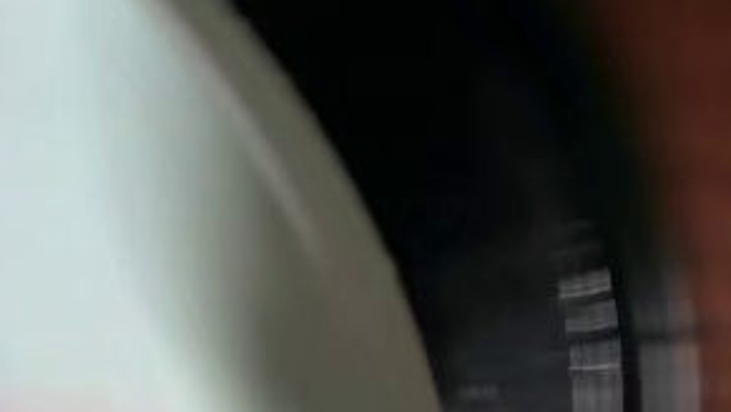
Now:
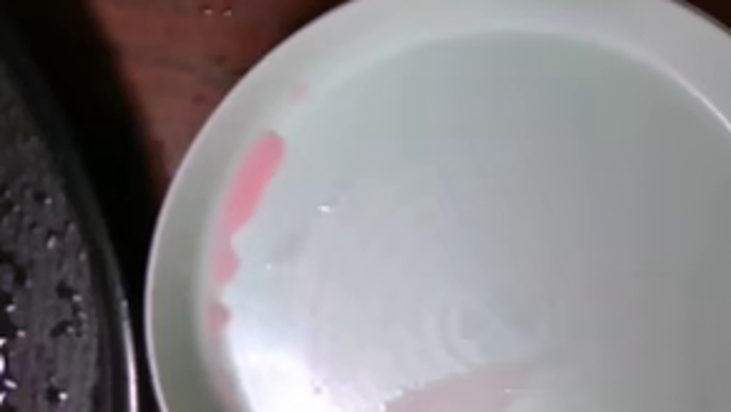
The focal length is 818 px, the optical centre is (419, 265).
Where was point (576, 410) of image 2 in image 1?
out of view
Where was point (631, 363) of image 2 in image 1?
out of view
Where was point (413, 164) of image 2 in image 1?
out of view
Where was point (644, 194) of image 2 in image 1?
out of view
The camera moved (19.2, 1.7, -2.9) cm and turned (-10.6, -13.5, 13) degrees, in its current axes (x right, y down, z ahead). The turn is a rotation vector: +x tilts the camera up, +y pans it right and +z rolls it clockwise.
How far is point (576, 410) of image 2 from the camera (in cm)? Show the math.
Same point in image 1: out of view, so can't triangulate
Estimated depth ≈ 24.2 cm
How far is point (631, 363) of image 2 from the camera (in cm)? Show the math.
Same point in image 1: out of view, so can't triangulate
Estimated depth ≈ 23.6 cm
